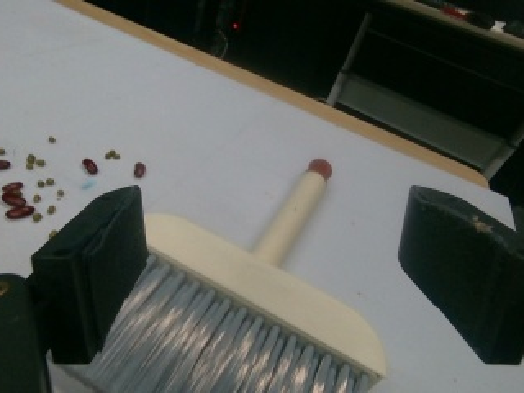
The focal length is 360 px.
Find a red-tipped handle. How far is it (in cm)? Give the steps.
Position in the image: (300, 203)
Opposite edges: (284, 204), (307, 219)
Size in the image = √((307 - 284)² + (219 - 204)²) = 27 px
Physical size ≈ 2.2 cm
Depth = focal length × physical size / size in the image = 360 × 2.2 / 27 = 29.3 cm
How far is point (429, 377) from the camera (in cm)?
20.4
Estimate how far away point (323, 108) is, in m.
0.51
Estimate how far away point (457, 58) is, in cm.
140.1
